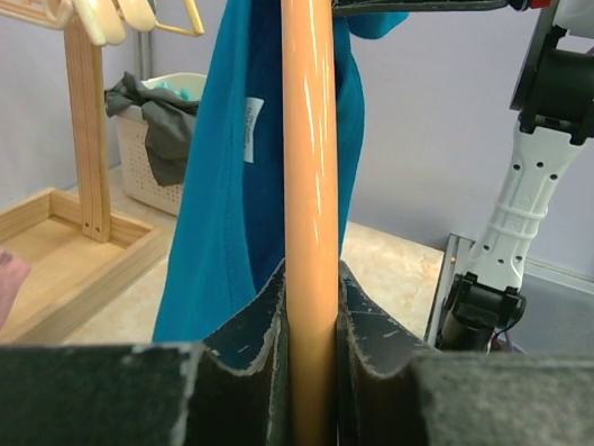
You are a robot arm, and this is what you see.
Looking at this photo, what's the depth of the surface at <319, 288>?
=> 0.091 metres
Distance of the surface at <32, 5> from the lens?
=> 0.341 metres
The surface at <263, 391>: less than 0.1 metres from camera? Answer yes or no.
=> yes
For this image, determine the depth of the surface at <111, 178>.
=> 0.914 metres
